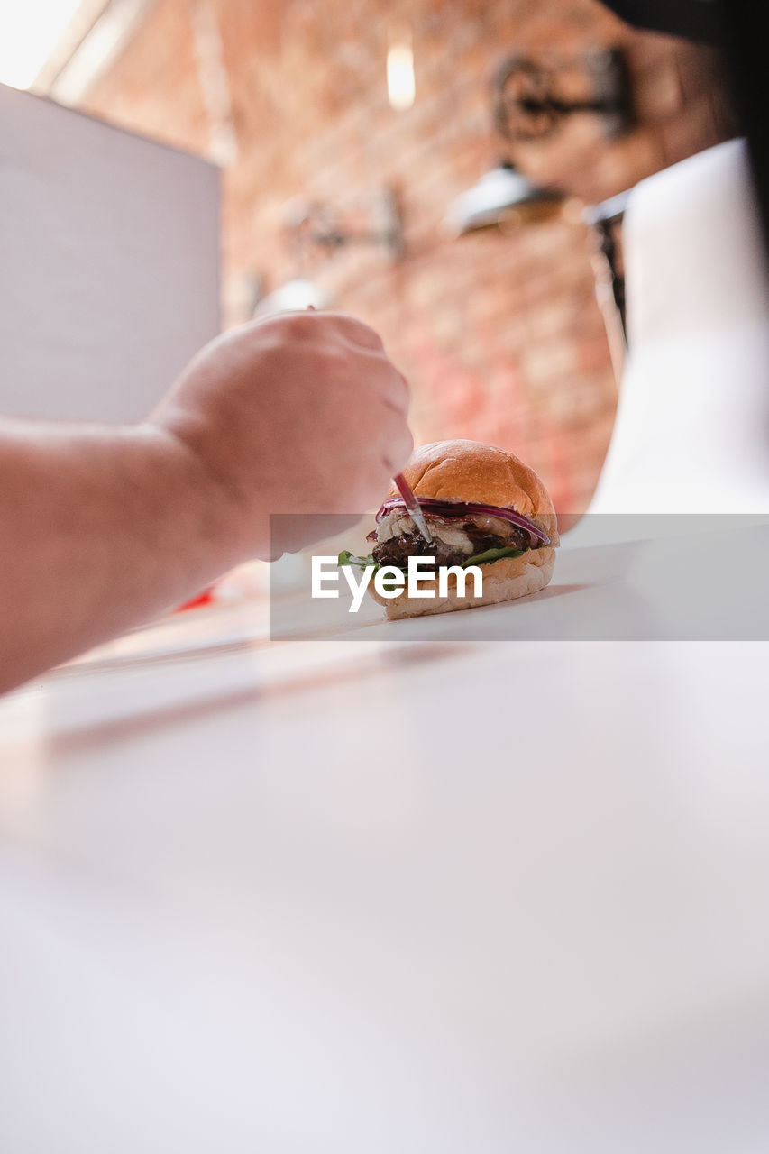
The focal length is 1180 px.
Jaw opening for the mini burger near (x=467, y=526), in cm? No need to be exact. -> 9cm.
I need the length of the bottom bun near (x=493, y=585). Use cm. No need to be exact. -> 8cm.
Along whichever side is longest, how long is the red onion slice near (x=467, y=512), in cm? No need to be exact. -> 8cm.
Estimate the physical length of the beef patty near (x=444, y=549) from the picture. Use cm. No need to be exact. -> 8cm.
